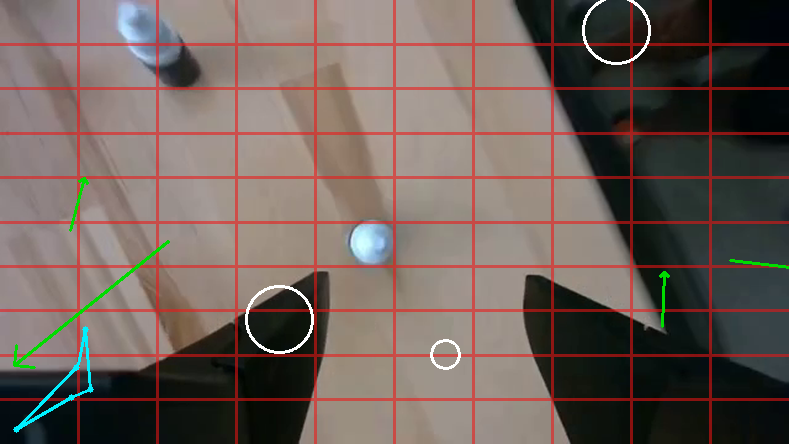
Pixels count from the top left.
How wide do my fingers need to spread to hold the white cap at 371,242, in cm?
1.9 centimetres

